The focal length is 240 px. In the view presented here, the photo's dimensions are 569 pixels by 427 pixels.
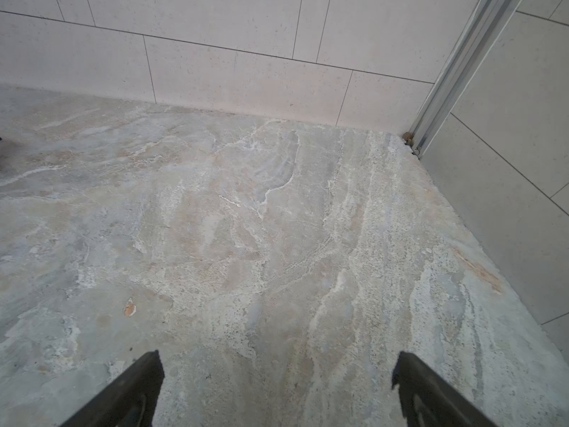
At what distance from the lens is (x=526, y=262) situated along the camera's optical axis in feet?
0.942

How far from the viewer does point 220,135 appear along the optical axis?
0.337m

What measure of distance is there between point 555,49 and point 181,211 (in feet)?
1.453

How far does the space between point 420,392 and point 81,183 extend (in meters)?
0.303

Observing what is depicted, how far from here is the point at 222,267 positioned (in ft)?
0.649

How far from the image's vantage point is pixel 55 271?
0.171 metres

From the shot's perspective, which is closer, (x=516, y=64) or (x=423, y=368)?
(x=423, y=368)

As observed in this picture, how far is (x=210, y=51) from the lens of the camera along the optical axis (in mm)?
365

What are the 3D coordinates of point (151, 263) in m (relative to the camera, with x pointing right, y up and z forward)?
(-0.108, -0.038, 0.189)

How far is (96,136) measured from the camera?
29.0 centimetres

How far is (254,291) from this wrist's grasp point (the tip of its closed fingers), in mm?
100

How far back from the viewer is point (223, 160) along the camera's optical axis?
0.984 feet

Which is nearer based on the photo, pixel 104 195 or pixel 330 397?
pixel 330 397

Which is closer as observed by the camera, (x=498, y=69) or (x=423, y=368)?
(x=423, y=368)

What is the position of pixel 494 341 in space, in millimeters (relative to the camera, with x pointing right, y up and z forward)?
(172, -98, 196)

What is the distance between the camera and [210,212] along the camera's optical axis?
0.779 feet

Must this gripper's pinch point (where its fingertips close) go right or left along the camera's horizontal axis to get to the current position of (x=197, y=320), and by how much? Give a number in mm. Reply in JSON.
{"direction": "left", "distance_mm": 58}

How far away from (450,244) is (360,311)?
0.147 metres

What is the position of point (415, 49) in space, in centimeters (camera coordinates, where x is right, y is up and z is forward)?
(19.9, 23.2, 39.0)

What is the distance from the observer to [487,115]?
35.8 centimetres

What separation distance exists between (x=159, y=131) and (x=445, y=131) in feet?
1.474

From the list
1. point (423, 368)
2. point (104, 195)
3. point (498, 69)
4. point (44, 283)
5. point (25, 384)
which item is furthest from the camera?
point (498, 69)

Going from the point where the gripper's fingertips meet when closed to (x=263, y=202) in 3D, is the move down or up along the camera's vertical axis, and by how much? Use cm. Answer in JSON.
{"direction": "up", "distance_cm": 6.6}

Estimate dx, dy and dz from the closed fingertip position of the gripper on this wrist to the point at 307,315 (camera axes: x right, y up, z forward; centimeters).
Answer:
(2.2, -1.8, 9.2)

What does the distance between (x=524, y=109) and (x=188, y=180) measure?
1.358ft

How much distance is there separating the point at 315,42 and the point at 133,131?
283mm

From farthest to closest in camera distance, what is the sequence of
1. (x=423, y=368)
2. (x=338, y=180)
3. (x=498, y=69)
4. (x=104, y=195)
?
(x=498, y=69) > (x=338, y=180) > (x=104, y=195) > (x=423, y=368)
